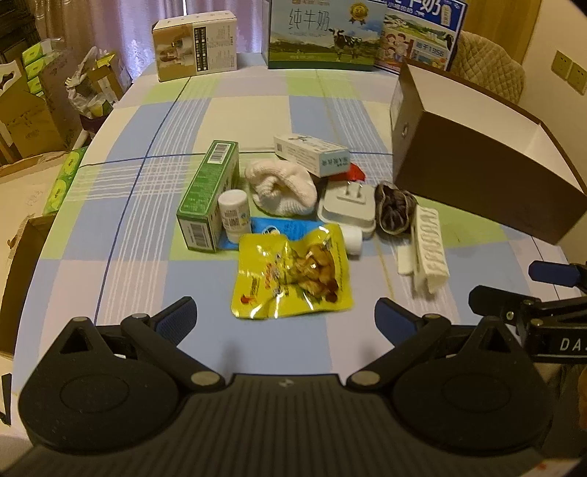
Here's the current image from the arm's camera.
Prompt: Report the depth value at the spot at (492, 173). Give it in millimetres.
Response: 264 millimetres

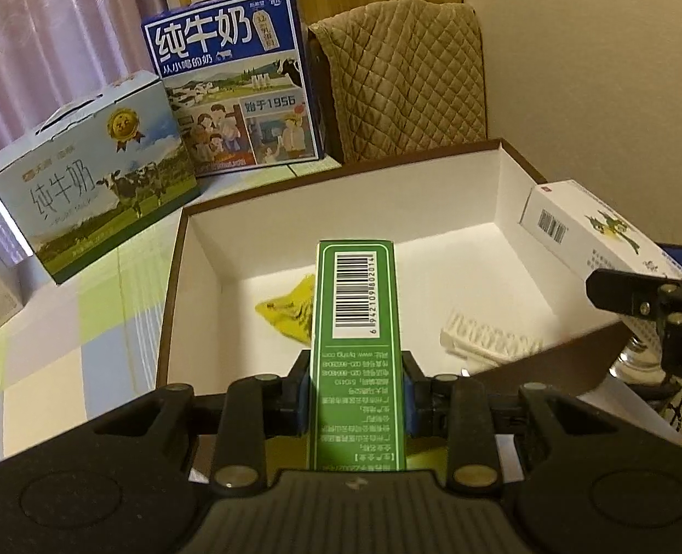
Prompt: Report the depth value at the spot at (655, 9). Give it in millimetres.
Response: 403 millimetres

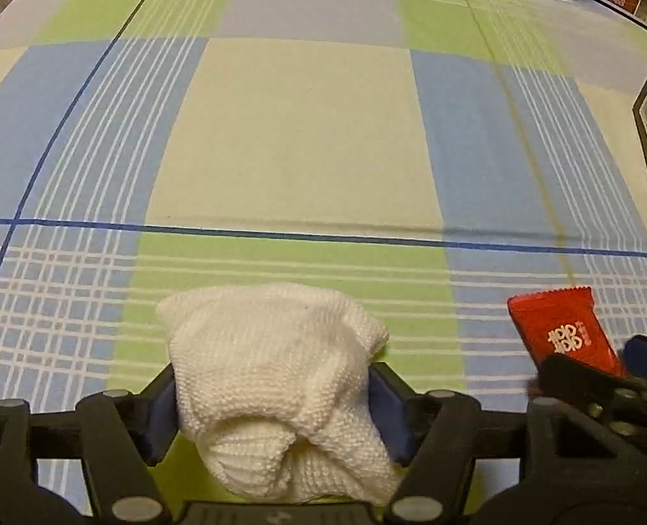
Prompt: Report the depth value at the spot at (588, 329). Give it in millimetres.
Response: 184 millimetres

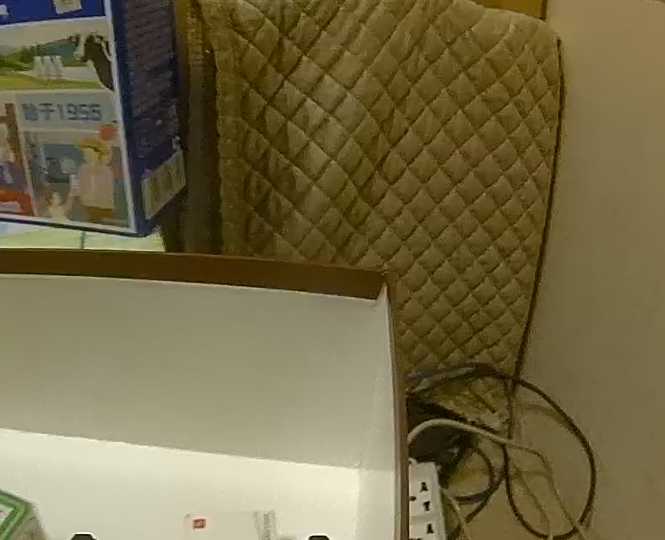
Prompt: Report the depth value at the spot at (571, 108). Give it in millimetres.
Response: 701 millimetres

